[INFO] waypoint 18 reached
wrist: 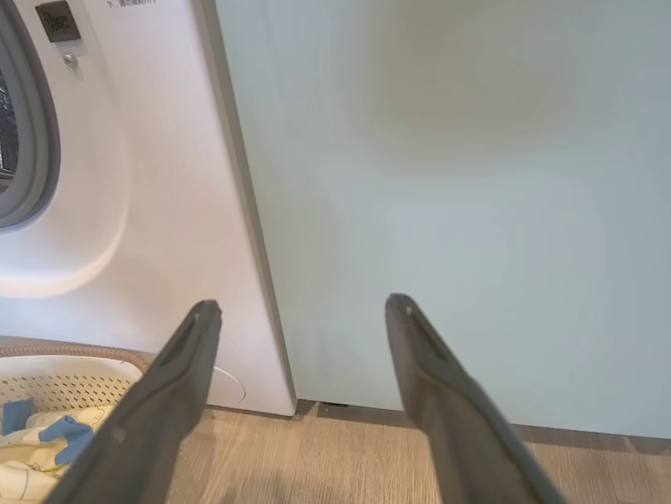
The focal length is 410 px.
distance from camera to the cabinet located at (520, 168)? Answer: I'd say 242 mm.
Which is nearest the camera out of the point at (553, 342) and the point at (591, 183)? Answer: It looks like the point at (591, 183) is nearer.
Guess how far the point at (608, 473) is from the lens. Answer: Approximately 477 mm.
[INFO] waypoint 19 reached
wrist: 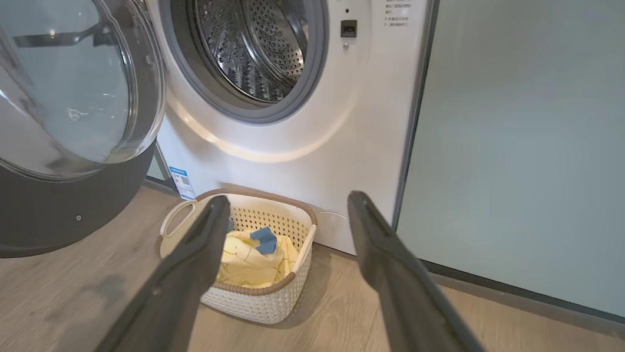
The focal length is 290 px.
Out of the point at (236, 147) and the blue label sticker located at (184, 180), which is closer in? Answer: The point at (236, 147) sits closer.
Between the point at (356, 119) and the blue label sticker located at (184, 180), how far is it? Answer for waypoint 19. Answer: Just about 533 mm.
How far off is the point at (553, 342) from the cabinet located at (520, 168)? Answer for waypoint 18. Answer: approx 174 mm
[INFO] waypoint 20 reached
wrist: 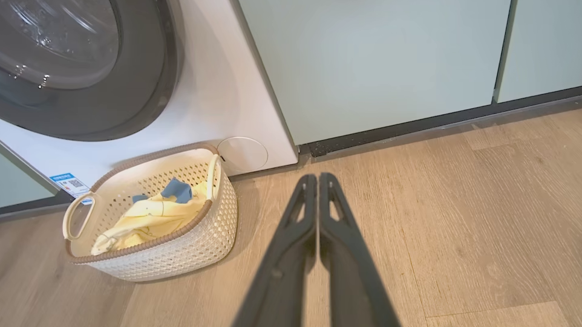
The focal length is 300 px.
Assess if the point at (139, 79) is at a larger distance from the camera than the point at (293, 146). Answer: No
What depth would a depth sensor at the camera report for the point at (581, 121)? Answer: Somewhere near 552 mm.
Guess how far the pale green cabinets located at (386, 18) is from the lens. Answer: Somewhere near 434 mm.
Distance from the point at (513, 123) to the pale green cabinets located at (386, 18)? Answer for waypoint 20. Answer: approx 410 mm
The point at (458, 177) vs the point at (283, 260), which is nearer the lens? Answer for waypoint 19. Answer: The point at (458, 177) is the nearer one.
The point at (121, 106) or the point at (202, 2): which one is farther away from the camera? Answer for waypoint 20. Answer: I'd go with the point at (121, 106).
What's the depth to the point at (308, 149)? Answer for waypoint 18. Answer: Estimated at 249 mm.
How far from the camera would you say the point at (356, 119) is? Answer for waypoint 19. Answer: Close to 442 mm.
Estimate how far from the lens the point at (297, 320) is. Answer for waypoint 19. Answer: It's roughly 554 mm from the lens.
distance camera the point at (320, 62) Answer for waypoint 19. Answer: I'd estimate 428 mm.
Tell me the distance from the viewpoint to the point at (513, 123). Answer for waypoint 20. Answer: Depth: 605 mm.
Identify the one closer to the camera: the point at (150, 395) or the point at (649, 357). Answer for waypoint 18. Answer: The point at (150, 395) is closer to the camera.
